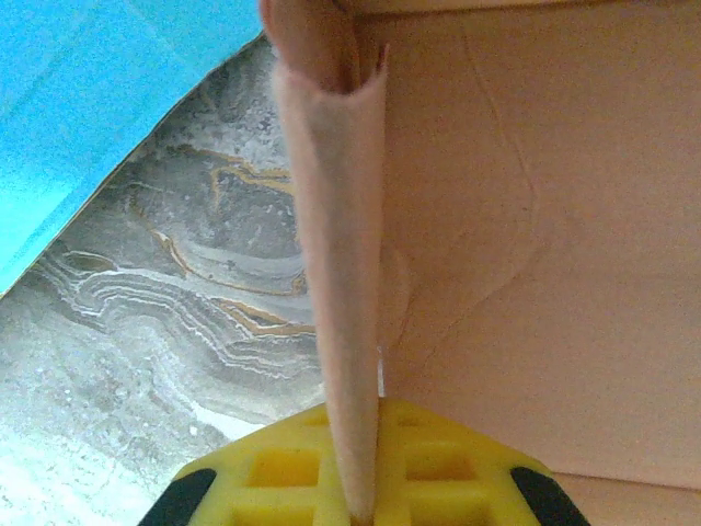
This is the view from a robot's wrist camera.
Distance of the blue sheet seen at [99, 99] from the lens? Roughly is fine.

~10 cm

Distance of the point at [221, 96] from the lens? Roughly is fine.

~11 cm

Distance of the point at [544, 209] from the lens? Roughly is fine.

~11 cm

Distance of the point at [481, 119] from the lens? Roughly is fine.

~10 cm

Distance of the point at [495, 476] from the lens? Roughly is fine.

~6 cm

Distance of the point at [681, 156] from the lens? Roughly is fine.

~10 cm

